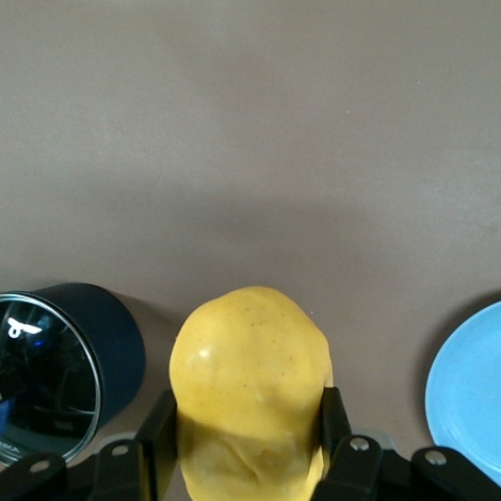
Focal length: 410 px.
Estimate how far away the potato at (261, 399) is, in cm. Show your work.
Actual size ≈ 4.8 cm
Edge pixels: (176, 399), (320, 399)
Size in pixels = 320 - 176 = 144 px
Depth = focal length · actual size / size in pixels = 410 · 4.8 / 144 = 13.7 cm
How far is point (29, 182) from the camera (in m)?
0.45
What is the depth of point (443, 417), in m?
0.37
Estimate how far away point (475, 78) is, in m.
0.35
